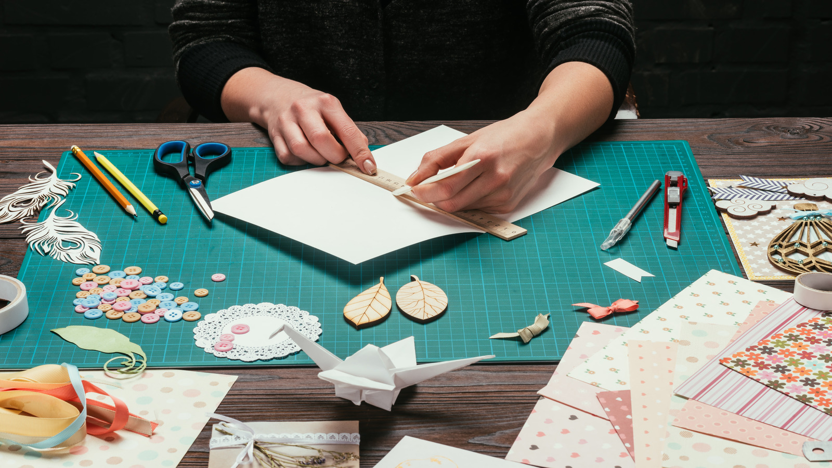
Question: Depth reading at the red utility knife at <673, 206>?
Answer: 0.81 m

Question: How far back from the lens is the white paper feather cutout at <63, 238>?
Answer: 0.77 m

Question: Who is nearer to the camera, the wooden ruler at <463, 215> or the paper doily at <257, 330>?
Answer: the paper doily

